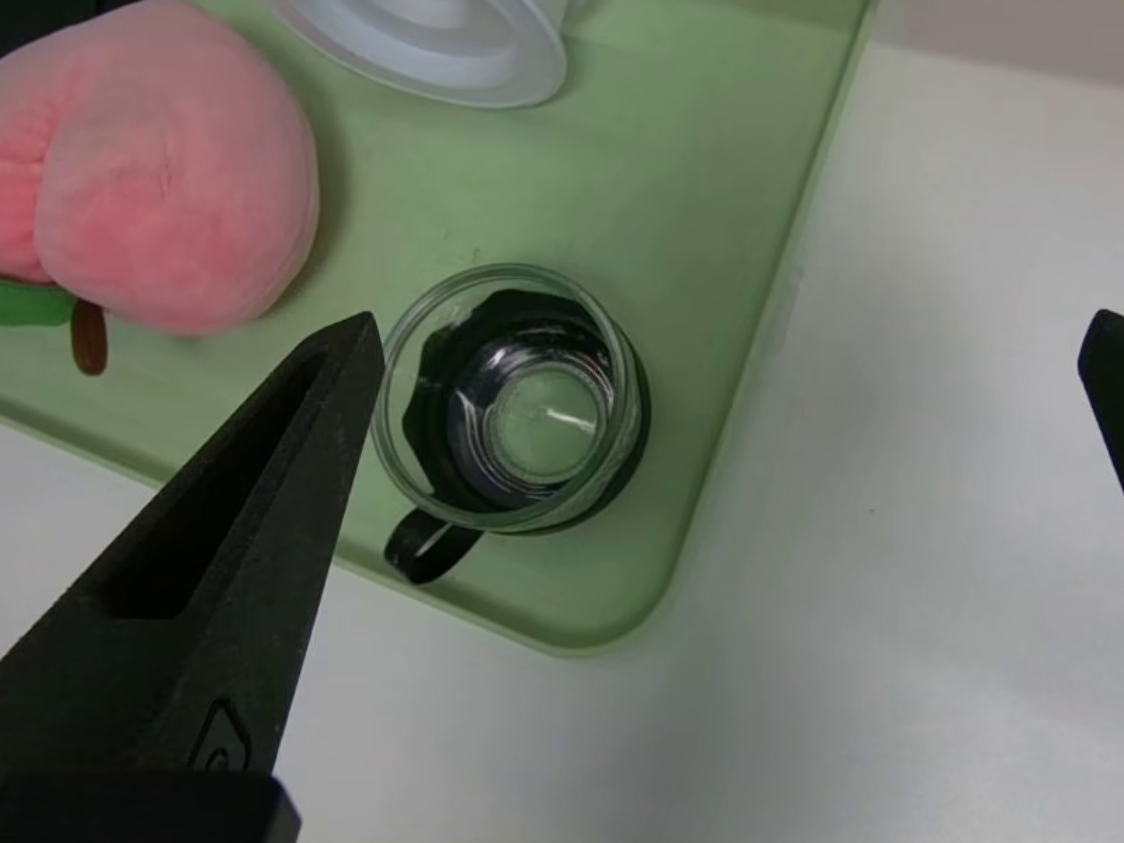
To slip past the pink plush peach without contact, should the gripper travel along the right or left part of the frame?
right
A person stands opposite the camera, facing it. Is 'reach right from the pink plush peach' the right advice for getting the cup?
no
